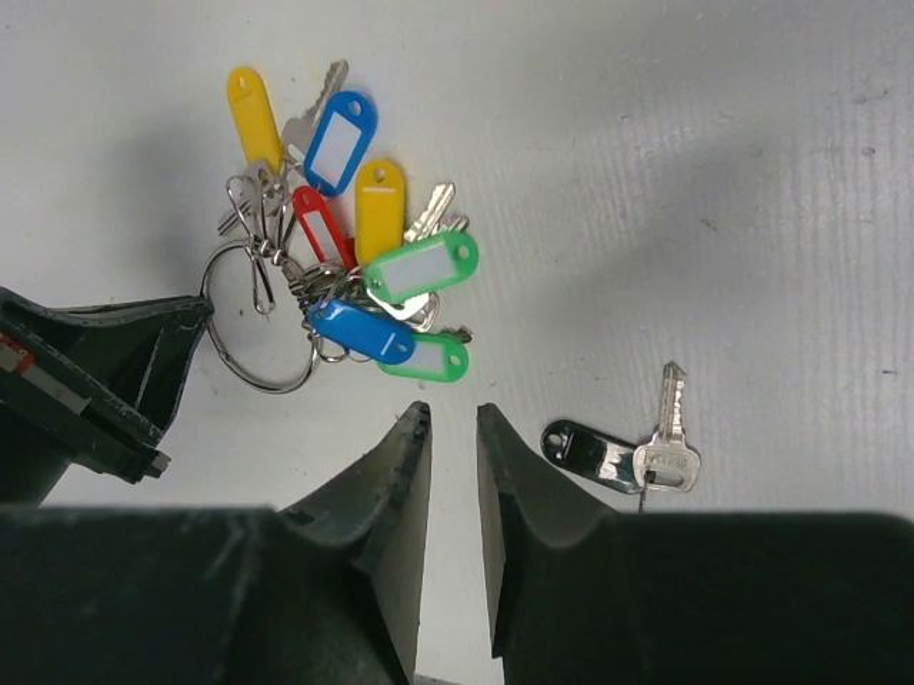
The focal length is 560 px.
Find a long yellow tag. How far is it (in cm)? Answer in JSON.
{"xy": [246, 89], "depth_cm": 25.0}
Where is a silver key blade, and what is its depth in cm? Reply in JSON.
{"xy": [423, 227], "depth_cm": 23.5}
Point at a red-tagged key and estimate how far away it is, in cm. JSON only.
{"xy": [324, 236], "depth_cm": 25.9}
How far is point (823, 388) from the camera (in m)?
0.190
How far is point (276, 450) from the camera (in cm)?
32.3
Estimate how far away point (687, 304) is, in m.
0.201
